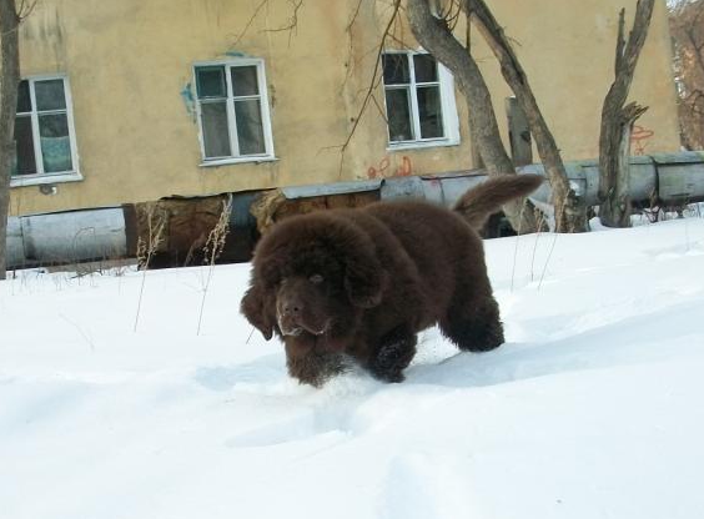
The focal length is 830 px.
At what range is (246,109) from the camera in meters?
16.6

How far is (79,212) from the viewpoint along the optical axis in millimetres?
11431

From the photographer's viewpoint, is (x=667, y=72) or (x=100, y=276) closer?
(x=100, y=276)

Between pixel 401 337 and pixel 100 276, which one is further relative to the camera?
pixel 100 276

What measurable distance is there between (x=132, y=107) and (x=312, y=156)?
140 inches

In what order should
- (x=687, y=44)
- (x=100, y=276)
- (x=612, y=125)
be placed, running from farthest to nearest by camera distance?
(x=687, y=44)
(x=612, y=125)
(x=100, y=276)

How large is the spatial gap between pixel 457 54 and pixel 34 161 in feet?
30.2

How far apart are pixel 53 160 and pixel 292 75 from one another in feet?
16.0

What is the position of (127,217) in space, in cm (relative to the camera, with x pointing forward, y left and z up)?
(1091, 295, 55)

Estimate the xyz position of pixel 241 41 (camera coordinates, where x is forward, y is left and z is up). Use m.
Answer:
(16.21, 2.15, 4.23)

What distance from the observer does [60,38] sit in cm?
1542

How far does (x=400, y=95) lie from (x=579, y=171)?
5.60m

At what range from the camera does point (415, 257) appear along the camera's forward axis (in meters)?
4.25

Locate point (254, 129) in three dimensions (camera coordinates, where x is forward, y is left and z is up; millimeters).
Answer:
(16689, 1962, 2610)

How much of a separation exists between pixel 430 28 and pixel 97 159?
26.5ft

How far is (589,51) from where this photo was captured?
17898 mm

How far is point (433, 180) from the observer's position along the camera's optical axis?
12.0 m

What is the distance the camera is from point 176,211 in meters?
10.2

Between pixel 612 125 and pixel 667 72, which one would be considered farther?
pixel 667 72

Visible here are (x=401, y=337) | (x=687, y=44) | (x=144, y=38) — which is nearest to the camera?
(x=401, y=337)

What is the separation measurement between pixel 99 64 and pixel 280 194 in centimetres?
679

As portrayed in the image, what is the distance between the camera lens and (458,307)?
467cm

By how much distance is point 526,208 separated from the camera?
36.2 feet
